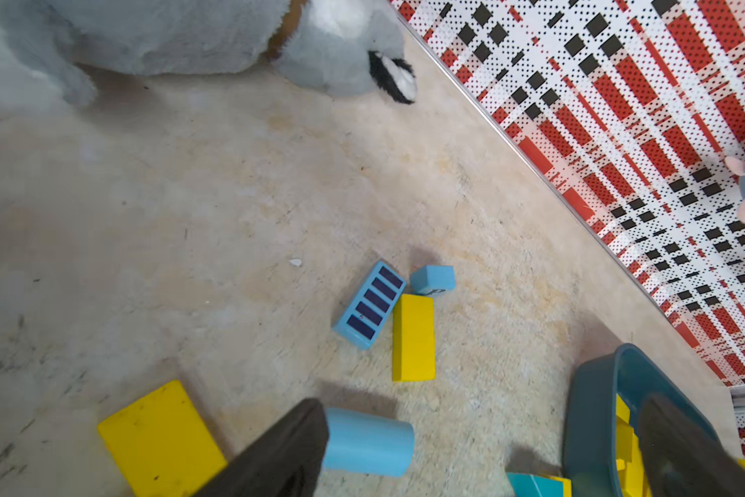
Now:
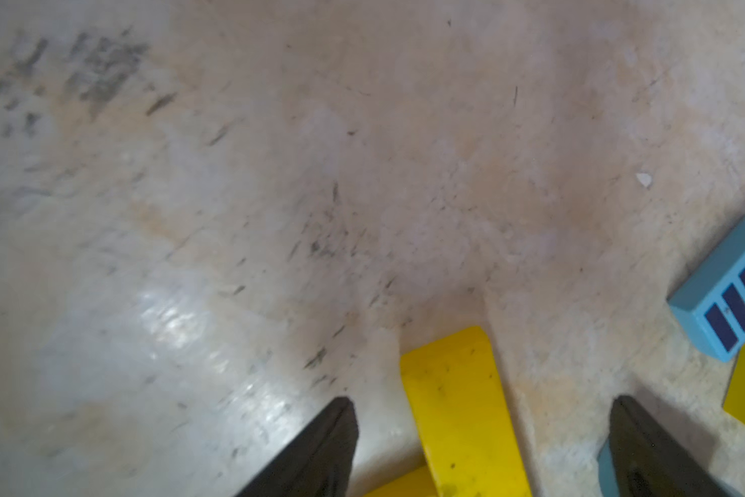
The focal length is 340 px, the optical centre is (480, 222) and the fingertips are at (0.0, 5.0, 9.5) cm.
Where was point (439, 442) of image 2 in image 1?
[140, 466]
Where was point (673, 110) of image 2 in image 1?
[307, 223]
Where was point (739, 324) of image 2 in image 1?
[373, 322]
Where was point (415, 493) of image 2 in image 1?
out of view
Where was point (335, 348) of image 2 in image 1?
[24, 440]
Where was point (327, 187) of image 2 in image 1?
[12, 320]
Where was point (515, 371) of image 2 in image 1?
[216, 406]
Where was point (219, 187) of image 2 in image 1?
out of view
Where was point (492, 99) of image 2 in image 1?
[166, 239]
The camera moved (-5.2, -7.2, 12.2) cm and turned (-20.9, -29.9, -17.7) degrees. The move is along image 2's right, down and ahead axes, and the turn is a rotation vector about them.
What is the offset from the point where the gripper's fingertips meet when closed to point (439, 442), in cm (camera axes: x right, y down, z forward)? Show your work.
Match in image 1: (140, 466)
Lens distortion: small
Without the rotation = (140, 466) rotated by (20.9, 29.9, 17.7) degrees = (385, 223)
Disparity in y = 223 − 442 = -219 px
Pixels from centre = 223 − 222 = 1 px
Depth = (focal length × move down − pixels from centre × move ahead) ÷ disparity = (340 × (-7.2) − 1 × 12.2) ÷ (-219) = (-2448 − 12.2) ÷ (-219) = -2460.2 ÷ (-219) = 11.2 cm
Right of the camera ≈ -1.3 cm
Down from the camera ≈ 6.8 cm
From the fingertips = (right, down, depth) − fingertips = (-1.3, 6.8, 11.2) − (0.0, 5.0, 9.5) = (-1.3, 1.8, 1.7) cm
Between the fingers? no
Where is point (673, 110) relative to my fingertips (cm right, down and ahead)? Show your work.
Match in image 1: (307, 223)
Lens distortion: small
Without the rotation = (307, 223) rotated by (20.9, 29.9, 17.7) degrees = (518, 74)
Disparity in x = 518 − 673 = -155 px
Pixels from centre = 518 − 480 = 38 px
Depth = (focal length × move right − pixels from centre × move ahead) ÷ disparity = (340 × (-5.2) − 38 × 12.2) ÷ (-155) = (-1768 − 463.6) ÷ (-155) = -2231.6 ÷ (-155) = 14.4 cm
Right of the camera ≈ 8.2 cm
Down from the camera ≈ -4.4 cm
From the fingertips = (right, down, depth) − fingertips = (8.2, -4.4, 14.4) − (0.0, 5.0, 9.5) = (8.2, -9.4, 4.9) cm
Between the fingers? no
